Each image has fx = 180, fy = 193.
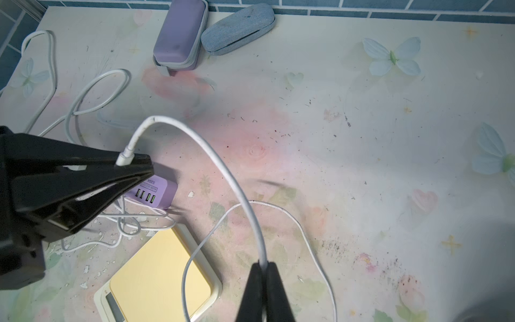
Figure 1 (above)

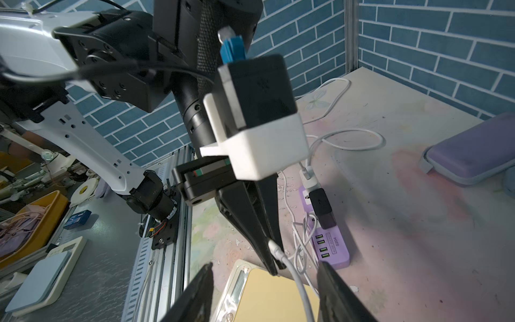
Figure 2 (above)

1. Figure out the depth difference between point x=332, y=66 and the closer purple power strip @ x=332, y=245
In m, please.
0.401 meters
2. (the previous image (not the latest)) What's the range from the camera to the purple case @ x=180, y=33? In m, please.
0.374 meters
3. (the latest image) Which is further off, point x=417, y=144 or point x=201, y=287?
point x=417, y=144
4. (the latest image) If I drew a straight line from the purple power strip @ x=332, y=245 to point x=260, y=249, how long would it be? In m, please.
0.213 meters
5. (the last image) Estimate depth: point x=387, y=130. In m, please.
0.459 meters
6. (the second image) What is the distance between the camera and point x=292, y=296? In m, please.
0.280 meters
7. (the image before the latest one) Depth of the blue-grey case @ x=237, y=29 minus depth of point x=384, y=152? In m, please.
0.063 meters
